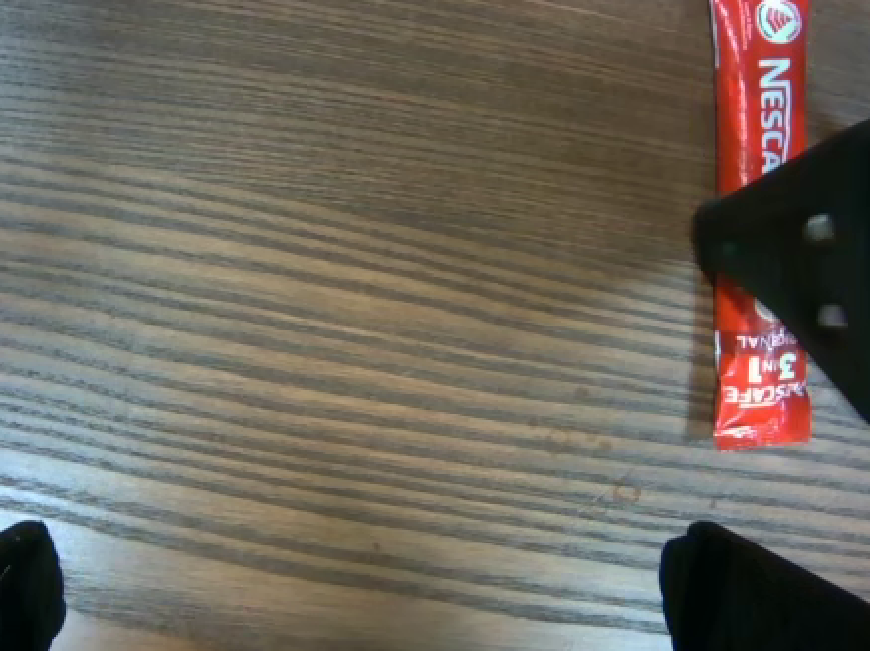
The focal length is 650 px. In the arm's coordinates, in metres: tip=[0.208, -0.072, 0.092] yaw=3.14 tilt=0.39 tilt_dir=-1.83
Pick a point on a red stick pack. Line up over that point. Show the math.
Red stick pack: pixel (761, 58)
Spot straight below the gripper: (332, 409)
Error right in the image ~ 0.130 m
Error up in the image ~ 0.108 m
Image right, in the arm's axes = (cos(yaw), sin(yaw)) = (cos(3.14), sin(3.14)) = (-1.000, 0.002)
Image up, in the arm's axes = (-sin(yaw), cos(yaw)) = (-0.002, -1.000)
Move = error right * image right + error up * image up = 0.130 * (-1.000, 0.002) + 0.108 * (-0.002, -1.000) = (-0.130, -0.108) m
Goal = tip + move = (0.208, -0.072) + (-0.130, -0.108) = (0.078, -0.180) m
Length of the move = sqrt((-0.130)**2 + (-0.108)**2) = 0.169 m
Lined up before moving (within 0.02 m)? 0.169 >= 0.02, so no
